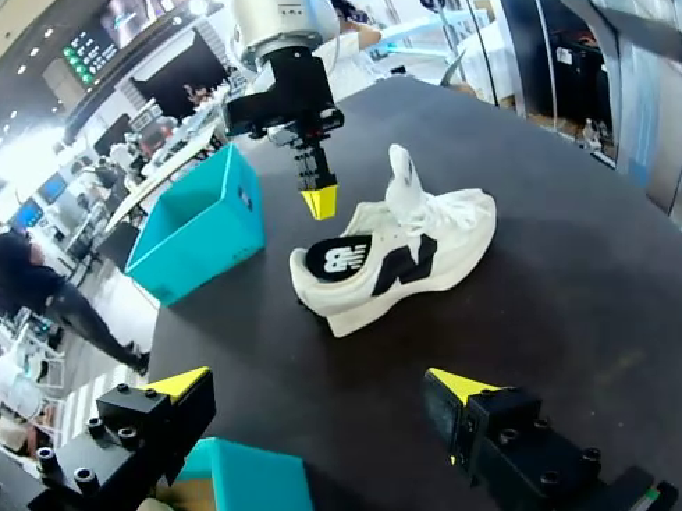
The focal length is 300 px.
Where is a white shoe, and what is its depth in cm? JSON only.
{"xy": [429, 240], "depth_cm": 32.6}
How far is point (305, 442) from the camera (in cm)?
30.5
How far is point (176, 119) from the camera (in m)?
5.367
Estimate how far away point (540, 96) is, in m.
1.456
